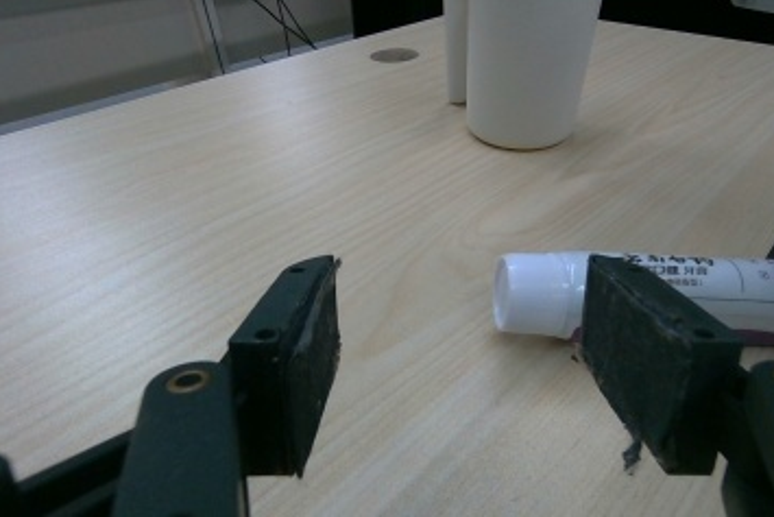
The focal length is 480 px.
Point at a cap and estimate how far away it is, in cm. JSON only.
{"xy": [537, 291], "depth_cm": 15.7}
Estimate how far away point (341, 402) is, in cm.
15.5
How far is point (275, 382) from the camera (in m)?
0.069
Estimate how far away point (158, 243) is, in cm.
22.8
